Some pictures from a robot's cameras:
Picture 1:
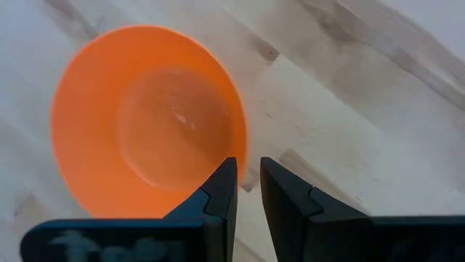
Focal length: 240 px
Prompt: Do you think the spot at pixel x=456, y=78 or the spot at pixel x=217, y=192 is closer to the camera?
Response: the spot at pixel x=217, y=192

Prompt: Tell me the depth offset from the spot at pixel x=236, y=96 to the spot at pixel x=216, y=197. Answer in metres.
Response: -0.085 metres

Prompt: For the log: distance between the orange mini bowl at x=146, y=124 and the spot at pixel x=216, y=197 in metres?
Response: 0.119 metres

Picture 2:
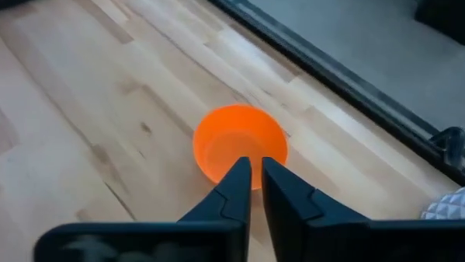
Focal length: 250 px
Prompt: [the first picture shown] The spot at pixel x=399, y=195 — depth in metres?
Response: 0.147 metres

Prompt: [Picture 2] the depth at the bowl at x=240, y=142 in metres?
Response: 0.364 metres

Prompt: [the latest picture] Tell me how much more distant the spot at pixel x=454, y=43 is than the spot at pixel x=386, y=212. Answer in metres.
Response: 1.678 metres

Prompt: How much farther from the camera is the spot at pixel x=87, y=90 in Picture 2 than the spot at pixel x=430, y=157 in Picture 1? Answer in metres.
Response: 0.244 metres

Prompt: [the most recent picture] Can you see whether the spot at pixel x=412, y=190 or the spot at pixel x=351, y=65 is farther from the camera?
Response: the spot at pixel x=351, y=65

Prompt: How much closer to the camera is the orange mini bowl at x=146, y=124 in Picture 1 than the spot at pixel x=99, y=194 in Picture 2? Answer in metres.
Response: 0.138 metres

